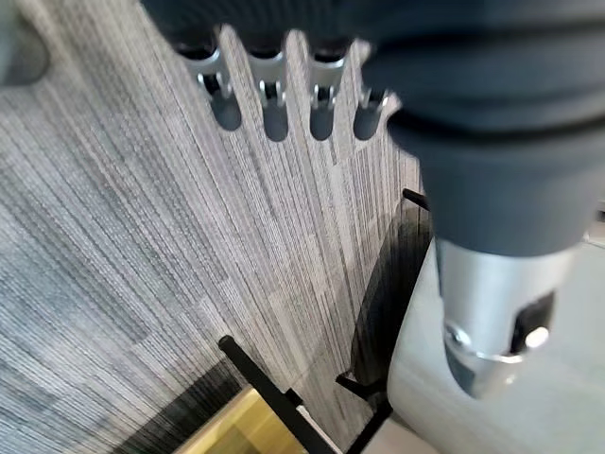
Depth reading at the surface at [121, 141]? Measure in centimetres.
34.8

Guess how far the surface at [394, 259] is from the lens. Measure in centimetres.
90.4

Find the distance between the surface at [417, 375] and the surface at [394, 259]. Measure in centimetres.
32.4

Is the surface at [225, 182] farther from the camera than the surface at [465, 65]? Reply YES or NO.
YES

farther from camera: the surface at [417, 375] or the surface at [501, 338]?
surface at [417, 375]

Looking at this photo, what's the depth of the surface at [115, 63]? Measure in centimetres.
32.1

